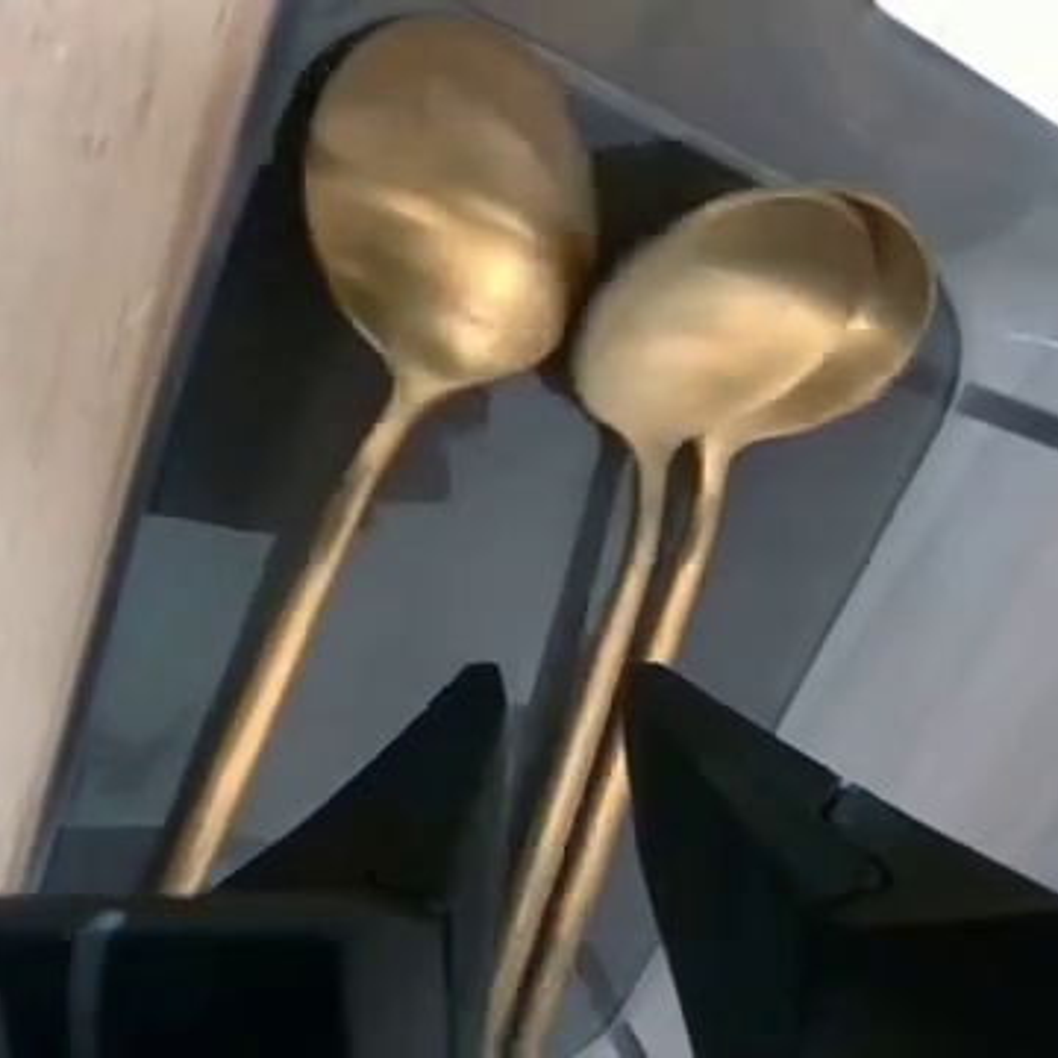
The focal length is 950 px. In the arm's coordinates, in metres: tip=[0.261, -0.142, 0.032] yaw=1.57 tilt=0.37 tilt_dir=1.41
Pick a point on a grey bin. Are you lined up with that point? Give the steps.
Grey bin: pixel (803, 545)
Where the gripper would land: (453, 545)
Gap right in the image ≈ 0.066 m
Gap up in the image ≈ -0.009 m
Image right, in the arm's axes = (cos(yaw), sin(yaw)) = (cos(1.57), sin(1.57)) = (0.001, 1.000)
Image up, in the arm's axes = (-sin(yaw), cos(yaw)) = (-1.000, 0.001)
Move = gap right × image right + gap up × image up = 0.066 × (0.001, 1.000) + (-0.009) × (-1.000, 0.001) = (0.009, 0.066) m
Target = tip + move = (0.261, -0.142) + (0.009, 0.066) = (0.270, -0.076) m
Distance to move = √(0.009² + 0.066²) = 0.067 m
Lined up (within 0.02 m)? 0.067 ≥ 0.02, so no
